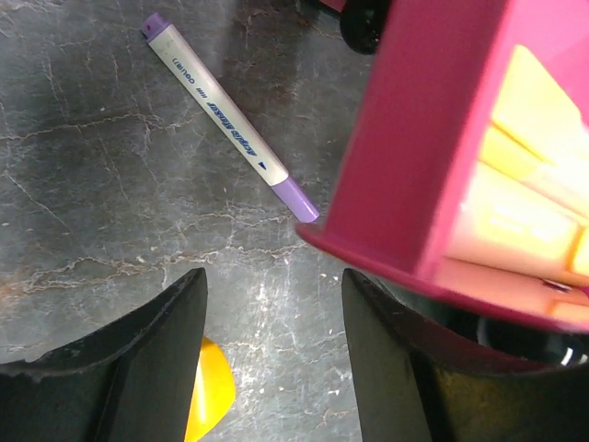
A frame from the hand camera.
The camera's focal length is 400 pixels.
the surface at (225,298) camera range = 19.8 cm.
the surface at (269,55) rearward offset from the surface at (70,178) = 5.0 cm.
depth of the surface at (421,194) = 7.5 cm.
